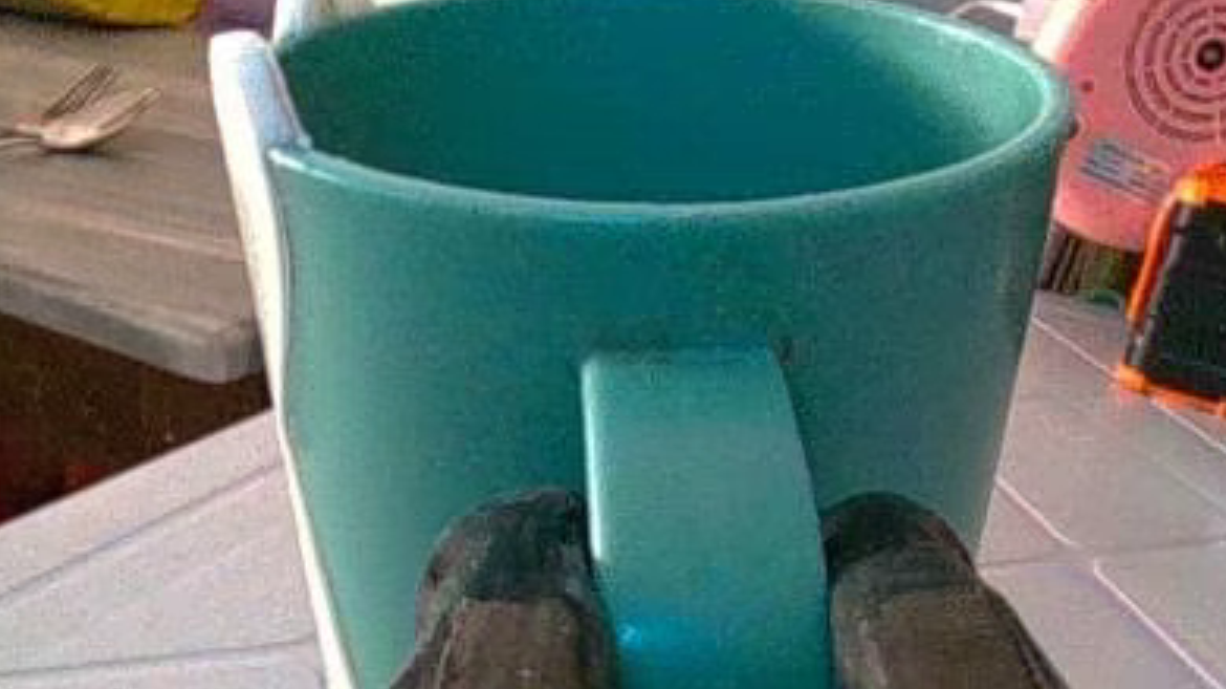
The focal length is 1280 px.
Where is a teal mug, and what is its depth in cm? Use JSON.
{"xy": [683, 256], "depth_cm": 9.3}
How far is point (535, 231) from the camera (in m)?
0.09
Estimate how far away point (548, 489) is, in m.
0.10
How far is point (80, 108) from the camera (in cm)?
66.7
